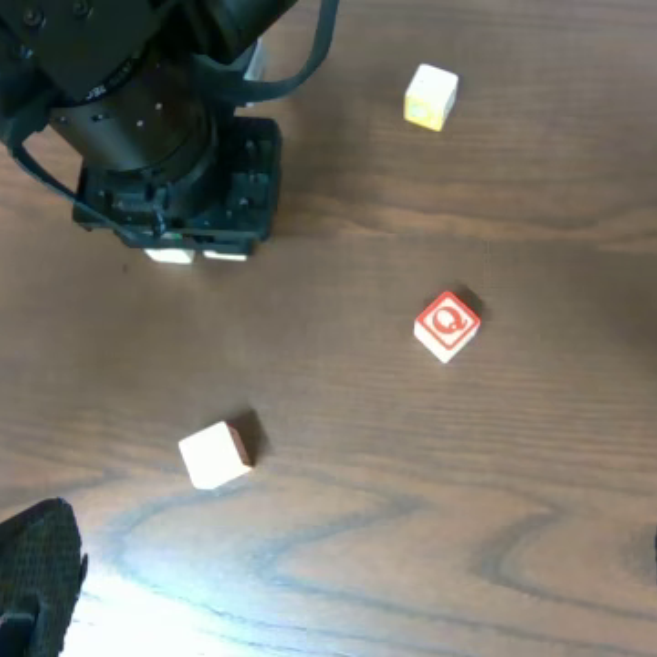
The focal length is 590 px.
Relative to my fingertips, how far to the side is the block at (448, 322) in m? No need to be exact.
right by 0.05 m
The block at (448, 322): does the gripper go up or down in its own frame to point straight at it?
down
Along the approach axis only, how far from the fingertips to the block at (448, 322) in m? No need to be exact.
~0.27 m
